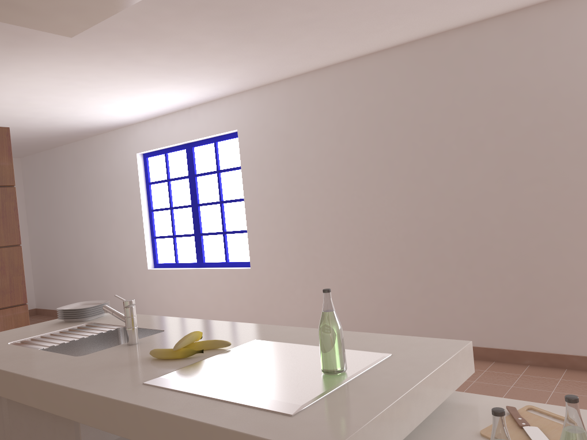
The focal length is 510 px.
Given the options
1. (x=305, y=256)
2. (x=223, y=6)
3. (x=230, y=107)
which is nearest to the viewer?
(x=223, y=6)

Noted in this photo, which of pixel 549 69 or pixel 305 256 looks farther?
pixel 305 256

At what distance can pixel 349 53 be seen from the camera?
13.7 feet

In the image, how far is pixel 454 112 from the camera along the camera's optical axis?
386 cm

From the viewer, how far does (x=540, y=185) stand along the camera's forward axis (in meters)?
3.54

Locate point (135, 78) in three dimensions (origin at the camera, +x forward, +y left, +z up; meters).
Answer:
(4.30, 1.33, 1.20)

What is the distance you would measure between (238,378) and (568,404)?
2.75ft

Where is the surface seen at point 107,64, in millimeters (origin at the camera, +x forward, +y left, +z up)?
(3870, 1410, 1181)

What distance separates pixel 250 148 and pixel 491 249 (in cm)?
252

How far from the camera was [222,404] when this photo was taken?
1.26m

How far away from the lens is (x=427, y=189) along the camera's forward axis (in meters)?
4.04

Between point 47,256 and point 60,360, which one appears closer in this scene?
point 60,360

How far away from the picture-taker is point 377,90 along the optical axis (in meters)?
4.24

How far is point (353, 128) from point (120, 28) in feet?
6.71

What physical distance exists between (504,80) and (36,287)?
7408mm

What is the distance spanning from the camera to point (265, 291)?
5146 mm

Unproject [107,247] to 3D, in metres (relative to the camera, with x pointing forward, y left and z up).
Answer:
(6.80, 2.48, -0.36)

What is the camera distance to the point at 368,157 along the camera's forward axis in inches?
171

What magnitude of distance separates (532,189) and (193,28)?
2548mm

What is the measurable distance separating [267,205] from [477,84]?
2247 millimetres

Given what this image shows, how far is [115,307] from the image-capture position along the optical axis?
267 inches

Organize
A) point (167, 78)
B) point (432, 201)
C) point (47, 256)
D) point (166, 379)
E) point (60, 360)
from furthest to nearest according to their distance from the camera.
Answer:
point (47, 256) > point (167, 78) > point (432, 201) > point (60, 360) > point (166, 379)

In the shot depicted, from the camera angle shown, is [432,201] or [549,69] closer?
[549,69]
